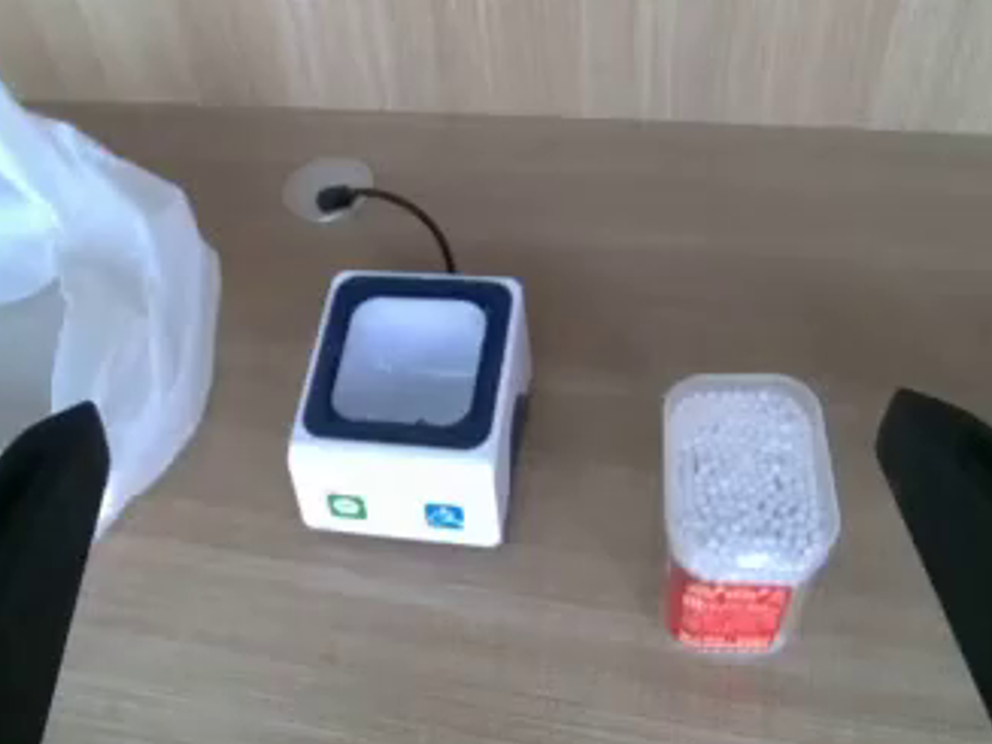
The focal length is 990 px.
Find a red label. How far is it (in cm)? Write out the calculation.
Position in the image: (729, 614)
Opposite edges: (671, 603), (781, 624)
Size in pixels = √((781 − 671)² + (624 − 603)²) = 112 px
True size ≈ 4.5 cm
Depth = focal length × true size / size in pixels = 990 × 4.5 / 112 = 39.8 cm
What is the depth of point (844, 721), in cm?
39.7
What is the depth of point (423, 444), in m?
0.422
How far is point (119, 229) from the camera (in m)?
0.506
